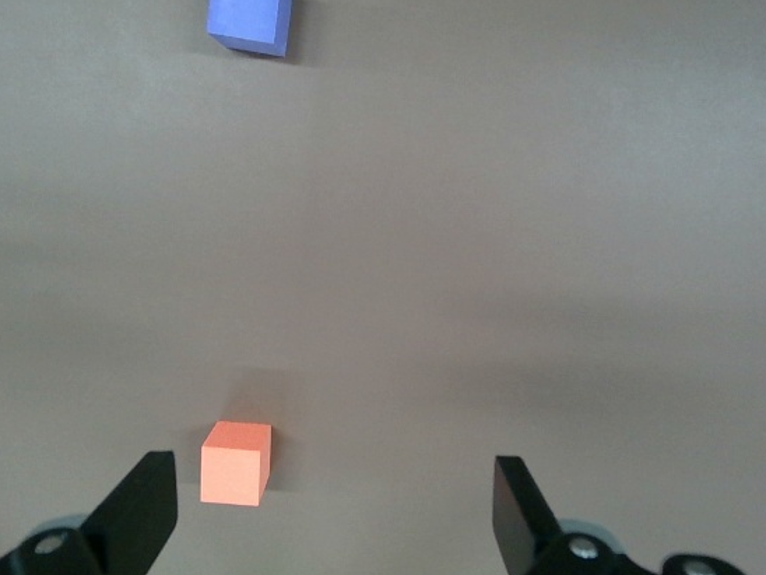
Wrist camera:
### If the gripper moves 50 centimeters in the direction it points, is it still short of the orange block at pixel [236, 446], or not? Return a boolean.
False

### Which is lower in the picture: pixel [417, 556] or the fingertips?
Pixel [417, 556]

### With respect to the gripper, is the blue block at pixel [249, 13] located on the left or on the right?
left

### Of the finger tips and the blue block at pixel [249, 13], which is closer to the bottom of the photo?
The finger tips

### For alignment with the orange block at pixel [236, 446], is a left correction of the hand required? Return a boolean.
True

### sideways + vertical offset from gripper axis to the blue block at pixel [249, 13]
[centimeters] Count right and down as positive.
(-9.5, -24.4)

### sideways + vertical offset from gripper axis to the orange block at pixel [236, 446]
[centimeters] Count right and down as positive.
(-12.8, 16.8)

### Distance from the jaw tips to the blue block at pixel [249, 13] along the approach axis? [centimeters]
33.3

